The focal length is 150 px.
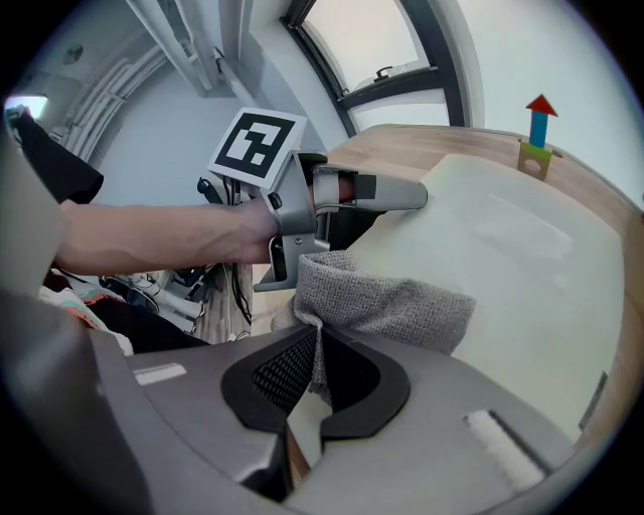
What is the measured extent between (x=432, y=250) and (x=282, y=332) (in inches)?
4.80

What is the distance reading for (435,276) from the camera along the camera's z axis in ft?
0.29

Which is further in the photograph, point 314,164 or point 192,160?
point 192,160

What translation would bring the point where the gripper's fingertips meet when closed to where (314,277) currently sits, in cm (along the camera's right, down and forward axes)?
(0.1, -3.4, 0.1)

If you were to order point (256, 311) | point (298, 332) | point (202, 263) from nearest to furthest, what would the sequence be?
point (298, 332) < point (202, 263) < point (256, 311)

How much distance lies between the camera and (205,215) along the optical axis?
10.3 centimetres

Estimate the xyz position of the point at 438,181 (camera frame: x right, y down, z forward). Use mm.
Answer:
(127, -76, 133)

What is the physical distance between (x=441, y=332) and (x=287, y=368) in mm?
103

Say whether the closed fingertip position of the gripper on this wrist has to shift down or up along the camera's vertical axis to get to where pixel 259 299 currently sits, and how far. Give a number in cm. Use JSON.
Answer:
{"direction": "down", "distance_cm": 3.0}

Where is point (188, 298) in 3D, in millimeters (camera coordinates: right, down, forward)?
(-2468, 880, 2196)

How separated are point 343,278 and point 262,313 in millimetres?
179

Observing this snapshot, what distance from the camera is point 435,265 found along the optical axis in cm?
9.4

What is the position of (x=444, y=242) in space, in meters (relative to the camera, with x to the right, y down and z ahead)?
(0.094, -0.006, 0.098)

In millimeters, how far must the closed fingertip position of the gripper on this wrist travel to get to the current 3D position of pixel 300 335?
20

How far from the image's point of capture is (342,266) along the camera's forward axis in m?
0.11

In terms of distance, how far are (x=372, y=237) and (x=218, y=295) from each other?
2419 millimetres

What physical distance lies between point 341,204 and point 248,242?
0.273 feet

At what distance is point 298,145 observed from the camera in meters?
0.10

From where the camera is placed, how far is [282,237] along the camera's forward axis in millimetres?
126

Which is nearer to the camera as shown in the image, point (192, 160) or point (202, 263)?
point (202, 263)

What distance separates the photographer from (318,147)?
3.911ft

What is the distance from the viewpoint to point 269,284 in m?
0.13

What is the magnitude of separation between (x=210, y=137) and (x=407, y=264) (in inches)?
90.78

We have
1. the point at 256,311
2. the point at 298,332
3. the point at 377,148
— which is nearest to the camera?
the point at 298,332

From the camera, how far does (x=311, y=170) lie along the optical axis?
0.11m

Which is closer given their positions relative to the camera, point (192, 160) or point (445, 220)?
point (445, 220)

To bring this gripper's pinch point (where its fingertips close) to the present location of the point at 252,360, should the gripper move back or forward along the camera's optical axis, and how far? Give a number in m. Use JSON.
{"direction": "back", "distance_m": 0.051}
